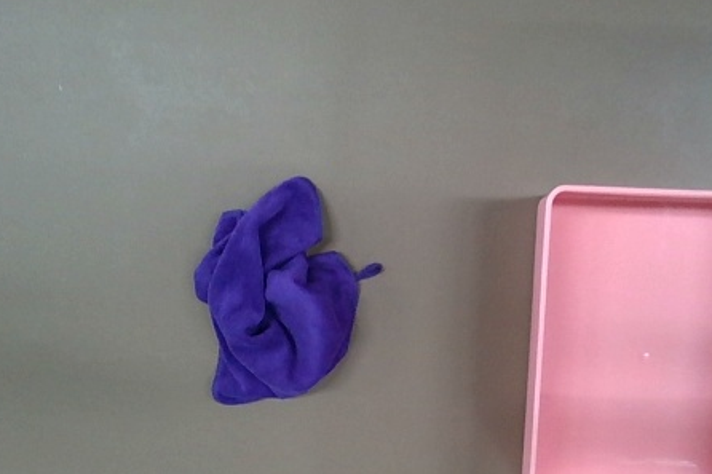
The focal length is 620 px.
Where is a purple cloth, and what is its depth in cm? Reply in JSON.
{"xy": [283, 302], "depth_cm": 54.7}
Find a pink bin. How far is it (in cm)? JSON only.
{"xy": [687, 307], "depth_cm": 58.6}
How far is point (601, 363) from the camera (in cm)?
59.8
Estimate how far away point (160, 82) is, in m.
0.544
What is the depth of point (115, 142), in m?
0.555
